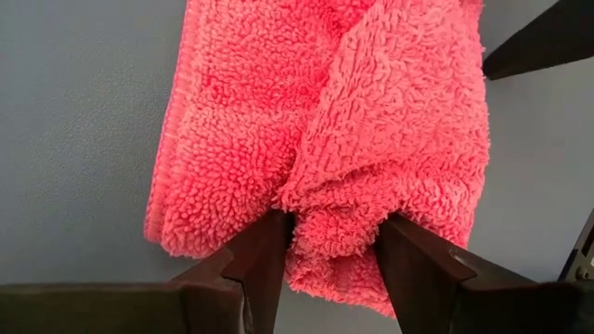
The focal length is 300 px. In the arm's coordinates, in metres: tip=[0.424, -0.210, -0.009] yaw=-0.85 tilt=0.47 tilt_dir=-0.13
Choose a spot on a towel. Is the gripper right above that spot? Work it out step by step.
Towel: at (327, 125)
Spot straight below the gripper: (327, 222)
Offset right in the image ≈ -0.008 m
Offset up in the image ≈ 0.033 m
Image right, in the arm's axes = (cos(yaw), sin(yaw)) = (cos(-0.85), sin(-0.85)) = (0.660, -0.751)
Image up, in the arm's axes = (-sin(yaw), cos(yaw)) = (0.751, 0.660)
Move = offset right × image right + offset up × image up = -0.008 × (0.660, -0.751) + 0.033 × (0.751, 0.660) = (0.020, 0.028) m
New position = tip + move = (0.424, -0.210) + (0.020, 0.028) = (0.444, -0.182) m
Length of the move = √(0.020² + 0.028²) = 0.034 m
Lined up (within 0.02 m)? 0.034 ≥ 0.02, so no
